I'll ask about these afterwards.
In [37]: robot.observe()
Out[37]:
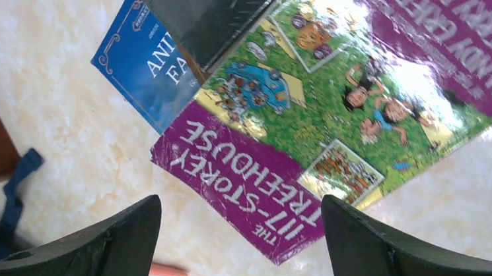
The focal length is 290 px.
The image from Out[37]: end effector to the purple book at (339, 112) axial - 5.0 centimeters
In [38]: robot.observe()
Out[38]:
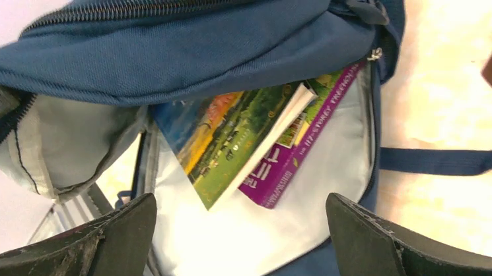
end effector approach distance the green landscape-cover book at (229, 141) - 11.3 centimeters
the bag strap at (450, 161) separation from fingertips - 21.4 centimeters
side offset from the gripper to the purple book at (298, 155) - right by 5.5 centimeters
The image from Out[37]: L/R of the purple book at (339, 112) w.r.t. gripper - right
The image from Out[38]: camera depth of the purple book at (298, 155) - 29.1 centimeters
